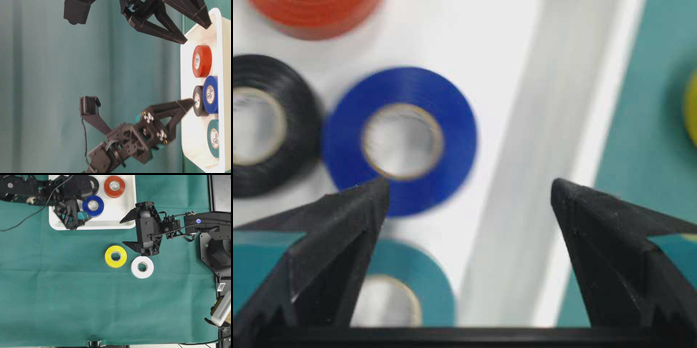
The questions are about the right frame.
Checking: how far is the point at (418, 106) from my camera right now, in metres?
0.216 metres

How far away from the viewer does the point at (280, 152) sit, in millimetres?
209 millimetres

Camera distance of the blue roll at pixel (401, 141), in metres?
0.232 metres

